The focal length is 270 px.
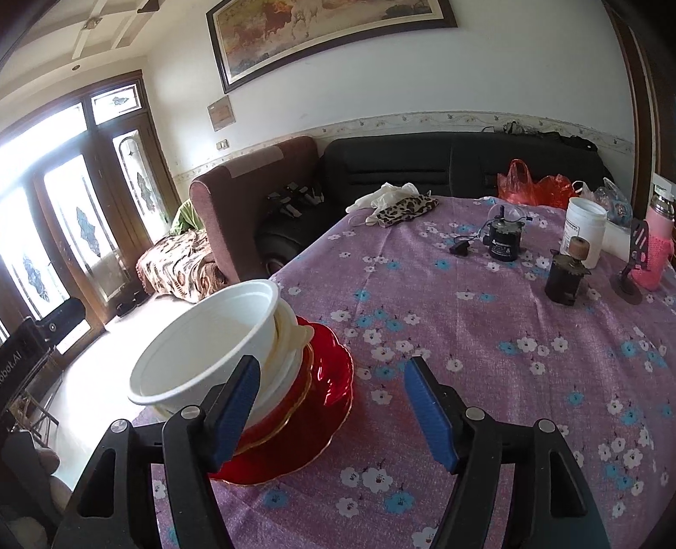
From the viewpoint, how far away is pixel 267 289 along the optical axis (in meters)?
0.207

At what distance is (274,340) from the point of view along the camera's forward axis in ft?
0.555

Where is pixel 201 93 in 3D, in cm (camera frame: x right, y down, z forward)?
(-129.7, -178.8, 188.2)

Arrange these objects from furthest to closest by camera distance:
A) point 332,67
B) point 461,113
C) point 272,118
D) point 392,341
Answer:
point 272,118 > point 332,67 > point 461,113 > point 392,341

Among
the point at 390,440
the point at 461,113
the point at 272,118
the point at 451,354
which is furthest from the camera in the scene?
the point at 272,118

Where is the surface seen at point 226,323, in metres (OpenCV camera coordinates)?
(-0.106, 0.046, 0.235)

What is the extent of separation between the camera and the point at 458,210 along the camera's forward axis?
1.851ft

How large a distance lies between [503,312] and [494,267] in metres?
0.107

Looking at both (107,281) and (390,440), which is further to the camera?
(107,281)

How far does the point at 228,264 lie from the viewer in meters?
1.378

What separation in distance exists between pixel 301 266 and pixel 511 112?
5.232 feet

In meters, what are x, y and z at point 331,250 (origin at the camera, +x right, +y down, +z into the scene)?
(-0.013, -0.047, 0.509)

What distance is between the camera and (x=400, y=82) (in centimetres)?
131.2

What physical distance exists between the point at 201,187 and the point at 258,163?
37.3 centimetres

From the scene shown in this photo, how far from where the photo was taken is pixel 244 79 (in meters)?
1.659

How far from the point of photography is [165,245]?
213.9 cm

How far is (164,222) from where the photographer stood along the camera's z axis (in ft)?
8.858

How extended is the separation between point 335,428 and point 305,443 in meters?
0.027

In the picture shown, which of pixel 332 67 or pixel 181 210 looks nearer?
pixel 332 67

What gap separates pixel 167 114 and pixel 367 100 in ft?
7.755

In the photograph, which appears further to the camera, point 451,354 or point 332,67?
point 332,67

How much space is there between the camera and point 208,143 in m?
2.226

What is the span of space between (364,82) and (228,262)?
142.5 cm
